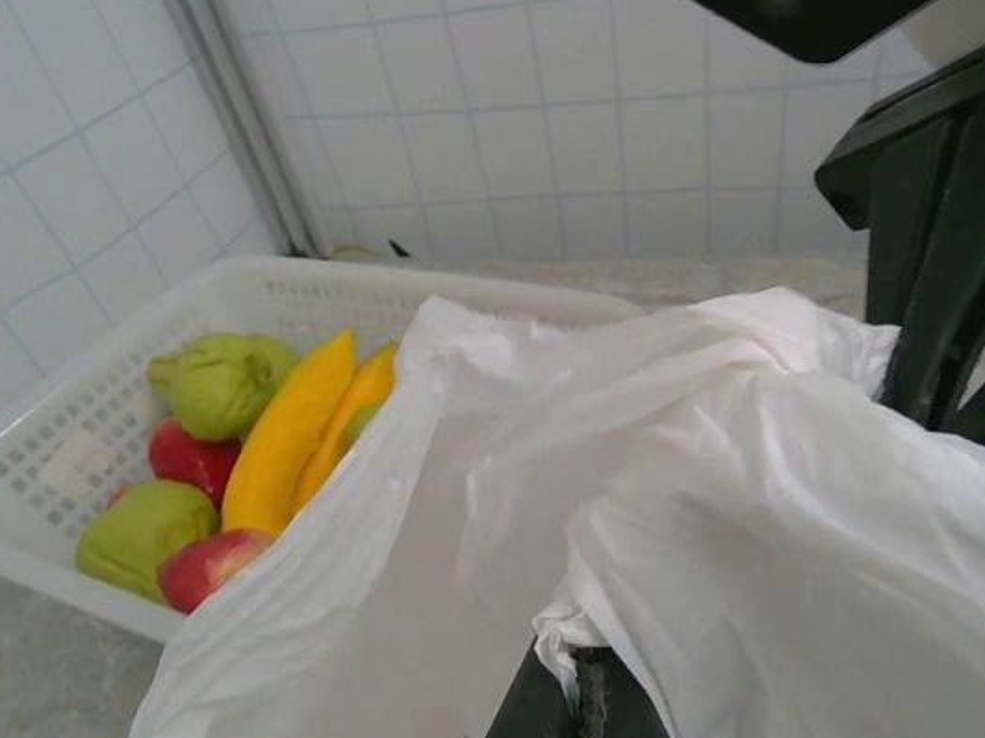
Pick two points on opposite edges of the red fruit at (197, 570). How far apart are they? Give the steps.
Physical size: about 4.5 cm
Edges: (165, 598), (247, 528)
Size in the image = sqrt((247 - 165)^2 + (598 - 528)^2) = 108 px
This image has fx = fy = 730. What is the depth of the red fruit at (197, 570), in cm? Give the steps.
Depth = focal length * physical size / size in the image = 730 * 4.5 / 108 = 30.4 cm
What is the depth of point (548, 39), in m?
0.619
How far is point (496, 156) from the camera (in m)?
0.701
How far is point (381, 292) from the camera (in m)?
0.482
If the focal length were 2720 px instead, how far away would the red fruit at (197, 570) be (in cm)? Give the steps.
Depth = focal length * physical size / size in the image = 2720 * 4.5 / 108 = 113.3 cm
